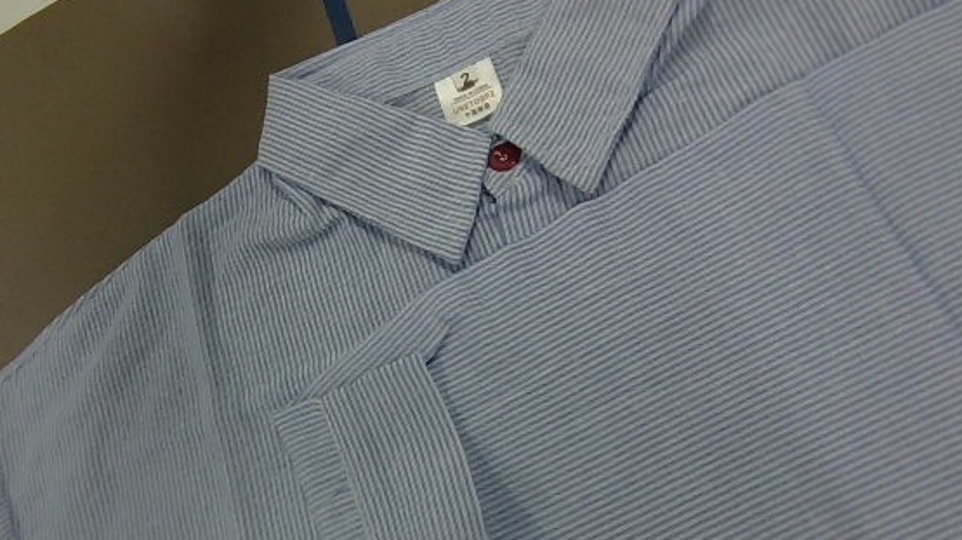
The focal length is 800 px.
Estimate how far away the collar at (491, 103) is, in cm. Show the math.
Actual span ≈ 15.8 cm
Edge pixels: (314, 194), (673, 11)
Apparent span = √((673 − 314)² + (194 − 11)²) = 403 px
Distance = focal length × actual span ÷ apparent span = 800 × 15.8 ÷ 403 = 31.4 cm
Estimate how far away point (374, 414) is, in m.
0.305
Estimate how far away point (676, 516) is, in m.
0.265
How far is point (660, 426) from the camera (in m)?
0.274
